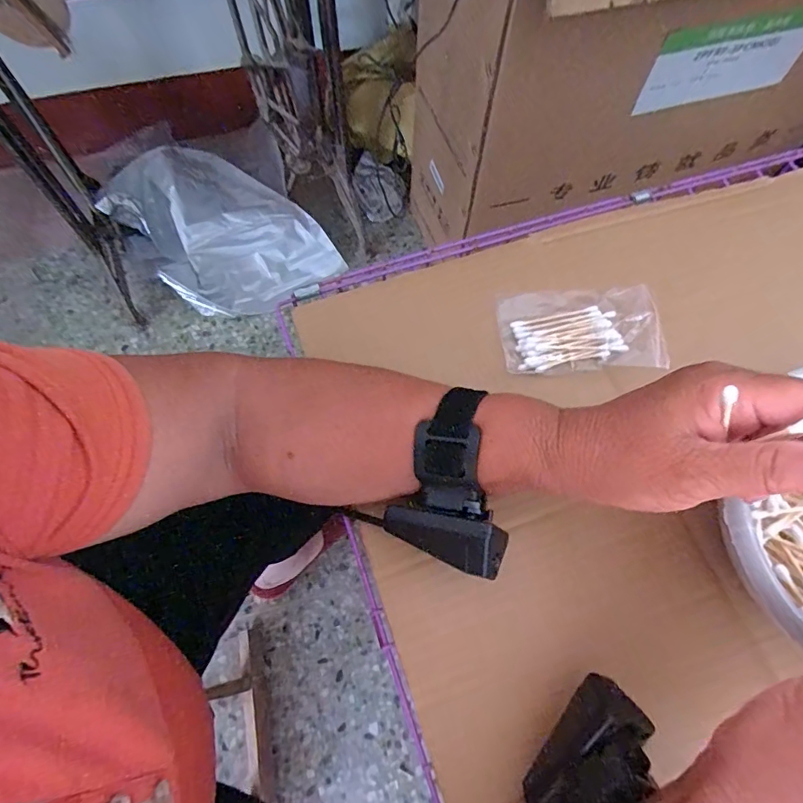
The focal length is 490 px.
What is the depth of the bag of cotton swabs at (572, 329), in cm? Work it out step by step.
Edge pixels: (499, 334), (661, 324)
True size ≈ 12.0 cm
Apparent size = √((661 - 499)² + (334 - 324)²) = 162 px
Distance = focal length × true size / apparent size = 490 × 12.0 / 162 = 36.3 cm
